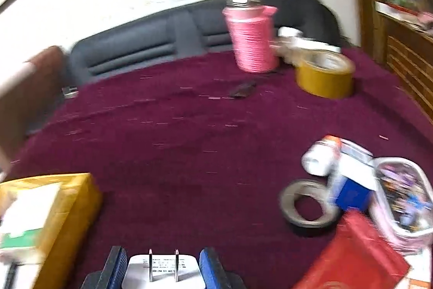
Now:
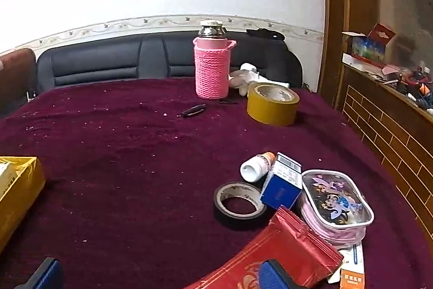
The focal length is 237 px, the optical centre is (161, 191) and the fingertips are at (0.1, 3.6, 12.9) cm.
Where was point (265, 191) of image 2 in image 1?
[339, 196]
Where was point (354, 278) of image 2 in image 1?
[419, 288]
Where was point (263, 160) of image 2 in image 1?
[329, 152]
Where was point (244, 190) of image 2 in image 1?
[310, 188]
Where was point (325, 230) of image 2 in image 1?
[396, 237]
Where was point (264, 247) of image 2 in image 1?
[336, 263]
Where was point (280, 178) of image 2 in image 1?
[354, 182]
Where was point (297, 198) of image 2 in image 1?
[367, 197]
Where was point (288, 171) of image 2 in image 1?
[358, 167]
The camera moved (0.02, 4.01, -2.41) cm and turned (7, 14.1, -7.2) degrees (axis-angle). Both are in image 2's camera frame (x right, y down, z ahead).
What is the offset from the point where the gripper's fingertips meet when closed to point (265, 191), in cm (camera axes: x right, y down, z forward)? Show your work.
In image 1: (339, 196)
Lens distortion: significant, but it mostly cancels in the depth
Corrected for the turn = (339, 196) rotated by (-7, -14.1, 7.2) degrees = (259, 239)
Disparity in y = 239 - 191 = 48 px
Pixels from centre = 239 - 191 = 48 px
Depth = (focal length * move down - pixels from centre * move ahead) / disparity = (237 * 4.01 - 48 * (-2.41)) / 48 = (950.37 - (-115.68)) / 48 = 1066.05 / 48 = 22.2 cm
Right of the camera: about 10.5 cm
Down from the camera: about 0.0 cm
Offset = (right, down, depth) - fingertips = (10.5, 0.0, 22.2) - (0.1, 3.6, 12.9) = (10.4, -3.6, 9.3) cm
Is that point where the fingertips would close? no
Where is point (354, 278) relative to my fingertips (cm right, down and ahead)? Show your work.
In image 1: (419, 288)
Lens distortion: too large to triangulate
Estimated depth: about 15.0 cm
Right of the camera: about 17.5 cm
Down from the camera: about 7.9 cm
Offset = (right, down, depth) - fingertips = (17.5, 7.9, 15.0) - (0.1, 3.6, 12.9) = (17.4, 4.3, 2.1) cm
Is that point where the fingertips would close? no
